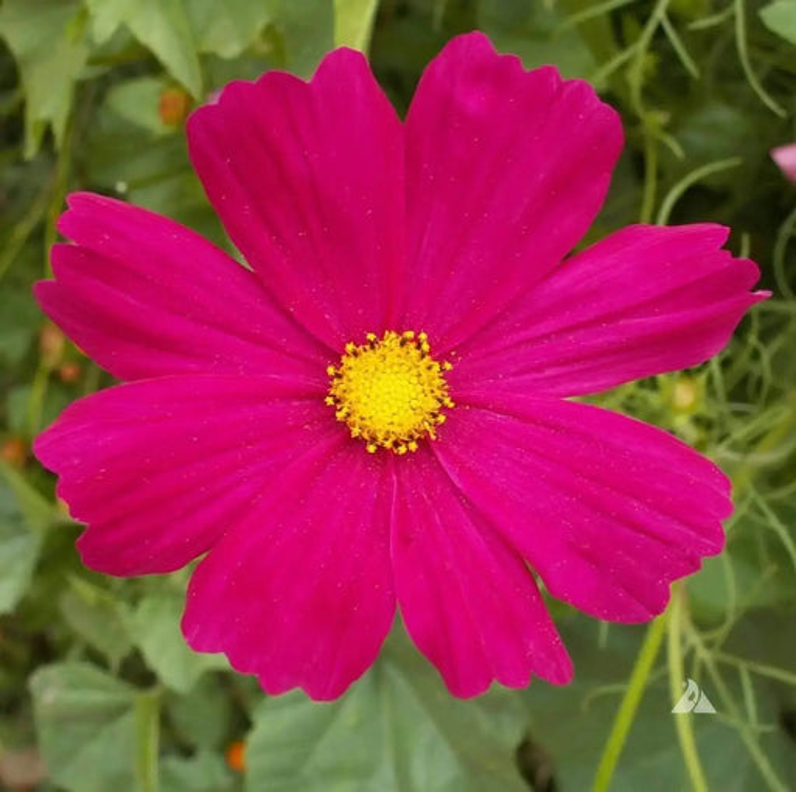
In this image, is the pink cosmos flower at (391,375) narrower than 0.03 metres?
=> No.
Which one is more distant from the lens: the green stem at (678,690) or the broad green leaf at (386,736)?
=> The broad green leaf.
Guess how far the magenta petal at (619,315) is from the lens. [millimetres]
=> Approximately 198 millimetres.
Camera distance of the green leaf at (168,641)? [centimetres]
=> Approximately 25.8 centimetres.
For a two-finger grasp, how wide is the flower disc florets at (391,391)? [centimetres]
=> Approximately 1.2 centimetres.
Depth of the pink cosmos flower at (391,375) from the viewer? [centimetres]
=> Approximately 20.6 centimetres.
